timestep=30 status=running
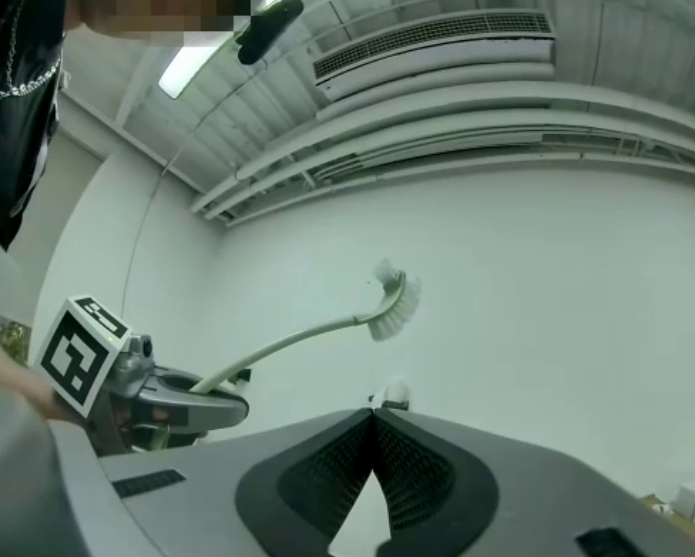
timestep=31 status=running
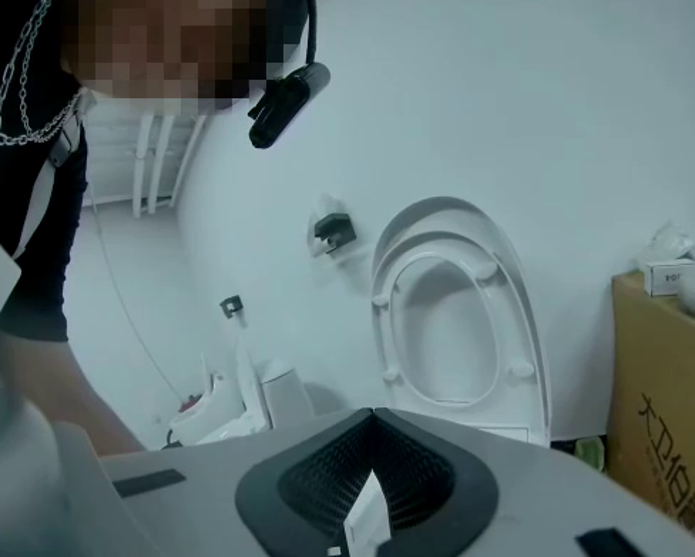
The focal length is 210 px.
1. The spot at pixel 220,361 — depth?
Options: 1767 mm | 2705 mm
1767 mm
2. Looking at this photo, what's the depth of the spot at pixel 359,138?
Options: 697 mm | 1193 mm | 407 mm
697 mm
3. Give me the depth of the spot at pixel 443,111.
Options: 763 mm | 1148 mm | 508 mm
508 mm
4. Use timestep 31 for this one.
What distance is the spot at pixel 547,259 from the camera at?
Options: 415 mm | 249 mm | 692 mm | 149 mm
415 mm
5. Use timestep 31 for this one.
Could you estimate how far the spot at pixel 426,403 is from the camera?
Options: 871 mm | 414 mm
414 mm
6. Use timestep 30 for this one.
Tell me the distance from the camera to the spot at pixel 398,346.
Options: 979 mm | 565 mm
979 mm
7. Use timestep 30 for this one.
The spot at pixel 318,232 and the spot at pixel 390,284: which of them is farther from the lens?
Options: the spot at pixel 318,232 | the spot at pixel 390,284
the spot at pixel 318,232
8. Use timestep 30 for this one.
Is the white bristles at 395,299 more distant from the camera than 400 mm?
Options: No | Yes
No
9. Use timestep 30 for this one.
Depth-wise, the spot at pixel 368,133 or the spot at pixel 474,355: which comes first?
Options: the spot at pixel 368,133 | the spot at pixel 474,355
the spot at pixel 474,355
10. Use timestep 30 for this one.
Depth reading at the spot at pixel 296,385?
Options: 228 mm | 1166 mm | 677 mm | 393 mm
1166 mm
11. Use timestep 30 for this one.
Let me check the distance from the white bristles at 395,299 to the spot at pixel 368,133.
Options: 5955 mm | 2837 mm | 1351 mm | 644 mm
1351 mm
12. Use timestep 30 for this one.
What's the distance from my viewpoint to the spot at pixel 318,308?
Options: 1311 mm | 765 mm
1311 mm
